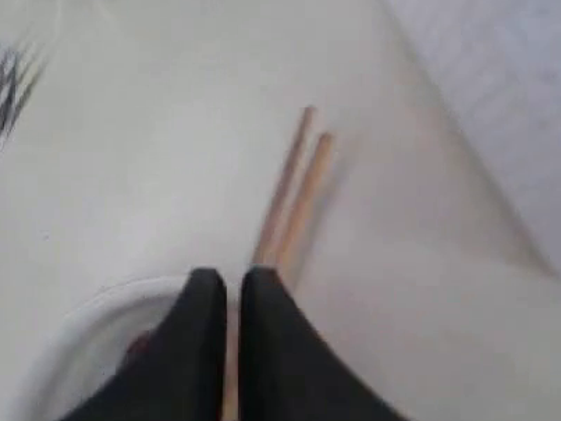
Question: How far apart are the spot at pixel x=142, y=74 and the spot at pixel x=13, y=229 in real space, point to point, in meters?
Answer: 0.095 m

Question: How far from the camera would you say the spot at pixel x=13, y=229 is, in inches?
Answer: 12.4 in

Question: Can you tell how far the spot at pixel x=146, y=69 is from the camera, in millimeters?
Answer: 325 mm

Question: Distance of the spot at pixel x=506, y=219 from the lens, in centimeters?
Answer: 32.4 cm

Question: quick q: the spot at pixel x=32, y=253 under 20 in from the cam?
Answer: Yes

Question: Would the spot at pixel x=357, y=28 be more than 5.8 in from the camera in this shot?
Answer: Yes

